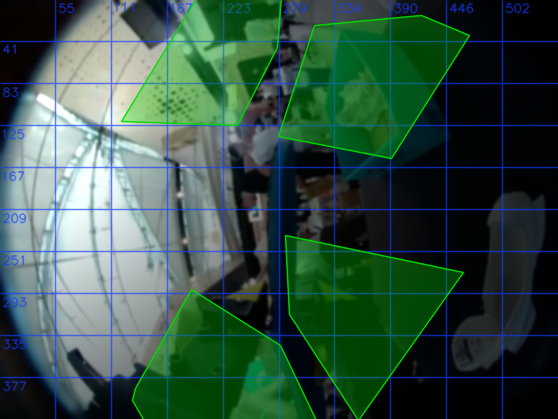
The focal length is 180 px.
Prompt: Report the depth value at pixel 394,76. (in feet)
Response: 0.7

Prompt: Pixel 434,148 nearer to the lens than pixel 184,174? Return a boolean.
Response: true

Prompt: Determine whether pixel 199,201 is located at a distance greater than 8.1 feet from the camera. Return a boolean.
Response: true

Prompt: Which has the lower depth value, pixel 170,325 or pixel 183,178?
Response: pixel 170,325

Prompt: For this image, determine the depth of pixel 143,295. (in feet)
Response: 10.1

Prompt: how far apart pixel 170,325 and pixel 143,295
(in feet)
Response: 3.6

